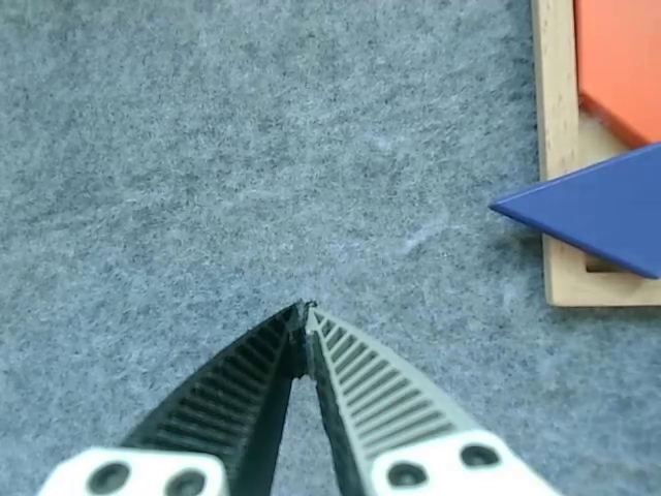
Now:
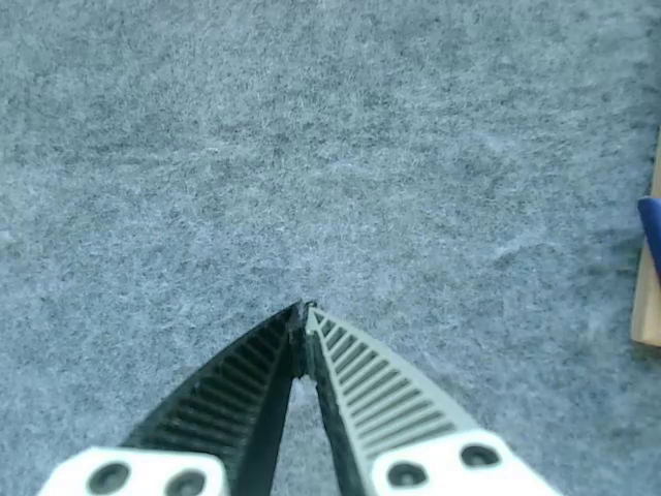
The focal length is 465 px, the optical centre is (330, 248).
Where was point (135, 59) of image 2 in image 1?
[44, 130]
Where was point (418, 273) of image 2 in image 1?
[340, 279]
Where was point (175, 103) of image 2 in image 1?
[88, 164]
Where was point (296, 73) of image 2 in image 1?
[192, 113]
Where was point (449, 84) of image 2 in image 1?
[334, 94]
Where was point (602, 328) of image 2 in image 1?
[517, 298]
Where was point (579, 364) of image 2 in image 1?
[505, 336]
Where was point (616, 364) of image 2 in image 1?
[538, 329]
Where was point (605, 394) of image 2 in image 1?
[534, 360]
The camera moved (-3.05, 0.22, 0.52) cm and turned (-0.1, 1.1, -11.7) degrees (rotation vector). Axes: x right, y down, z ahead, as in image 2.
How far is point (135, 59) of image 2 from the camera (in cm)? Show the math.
In image 1: (44, 130)
Lens distortion: small
Without the rotation = (44, 130) rotated by (0.1, -1.1, 11.7) degrees = (62, 71)
Parallax in x = 62 - 135 = -73 px
Pixels from centre = 62 - 330 = -268 px
Depth = (focal length * move right - pixels from centre * move ahead) / parallax = (465 * (-3.05) - (-268) * 0.52) / (-73) = (-1418.25 - (-139.36)) / (-73) = -1278.89 / (-73) = 17.5 cm
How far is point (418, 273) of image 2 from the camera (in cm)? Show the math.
In image 1: (340, 279)
Lens distortion: small
Without the rotation = (340, 279) rotated by (0.1, -1.1, 11.7) degrees = (325, 279)
Parallax in x = 325 - 418 = -93 px
Pixels from centre = 325 - 330 = -5 px
Depth = (focal length * move right - pixels from centre * move ahead) / parallax = (465 * (-3.05) - (-5) * 0.52) / (-93) = (-1418.25 - (-2.6)) / (-93) = -1415.65 / (-93) = 15.2 cm
